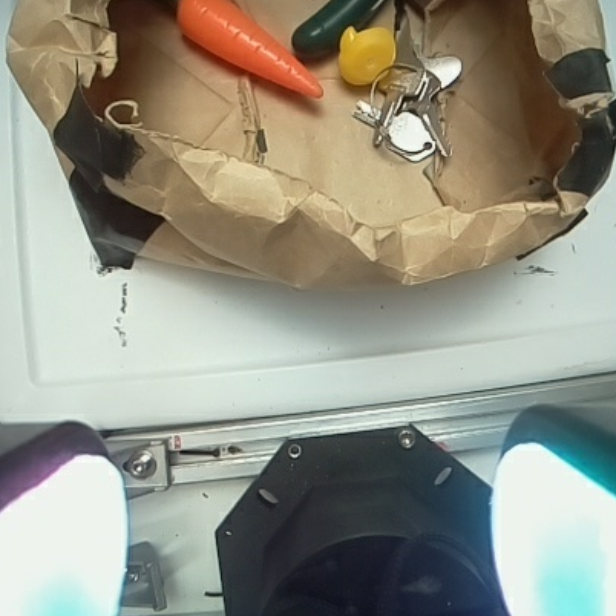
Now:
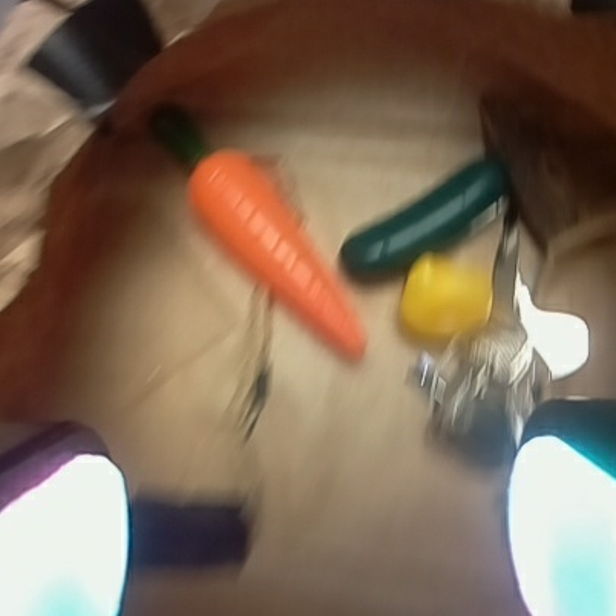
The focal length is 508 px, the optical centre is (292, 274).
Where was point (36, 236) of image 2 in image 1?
[111, 35]
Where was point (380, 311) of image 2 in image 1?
[327, 76]
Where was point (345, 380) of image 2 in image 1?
[314, 124]
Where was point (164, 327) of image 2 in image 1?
[183, 121]
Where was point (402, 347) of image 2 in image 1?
[345, 96]
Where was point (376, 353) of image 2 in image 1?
[330, 103]
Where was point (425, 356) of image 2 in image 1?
[361, 100]
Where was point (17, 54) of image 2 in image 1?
out of view
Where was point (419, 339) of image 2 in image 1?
[354, 89]
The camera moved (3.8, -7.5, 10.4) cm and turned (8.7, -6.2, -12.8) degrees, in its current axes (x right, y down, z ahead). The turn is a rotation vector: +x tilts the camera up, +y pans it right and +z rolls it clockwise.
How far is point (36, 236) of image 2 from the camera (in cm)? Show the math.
Match in image 1: (111, 35)
Lens distortion: too large to triangulate
Depth by eye: about 14.1 cm
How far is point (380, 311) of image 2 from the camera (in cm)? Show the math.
Match in image 1: (327, 76)
Lens distortion: small
Corrected for the turn = (327, 76) rotated by (-8.7, 6.2, 12.8) degrees = (413, 175)
Shift in y = 175 - 311 = -136 px
Pixels from centre = 175 - 274 = -99 px
Depth = (focal length * move down - pixels from centre * move ahead) / shift = (508 * (-7.5) - (-99) * 10.4) / (-136) = (-3810 - (-1029.6)) / (-136) = -2780.4 / (-136) = 20.4 cm
